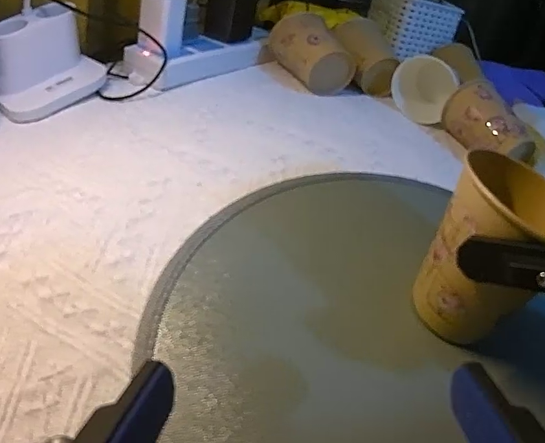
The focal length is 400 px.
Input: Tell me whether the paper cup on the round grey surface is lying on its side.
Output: No, it's upright.
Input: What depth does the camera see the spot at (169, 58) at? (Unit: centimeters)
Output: 35.0 cm
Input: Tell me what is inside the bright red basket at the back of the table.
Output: The basket at the back is white, not red, and its contents can't be made out.
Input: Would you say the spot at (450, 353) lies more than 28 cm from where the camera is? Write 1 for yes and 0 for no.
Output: 0
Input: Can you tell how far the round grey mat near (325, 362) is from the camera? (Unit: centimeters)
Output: 17.4 cm
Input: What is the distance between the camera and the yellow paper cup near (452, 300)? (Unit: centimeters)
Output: 17.4 cm
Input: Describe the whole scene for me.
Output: A tan paper cup with a floral print stands on a round grey mat, which sits on a white textured table covering. Several more paper cups lie in a pile at the back, near a white basket. White power strips and a dark cable are at the upper left, and dark gripper parts show at the edges of the view.
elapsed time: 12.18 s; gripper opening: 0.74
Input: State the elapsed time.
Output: 12.18 s
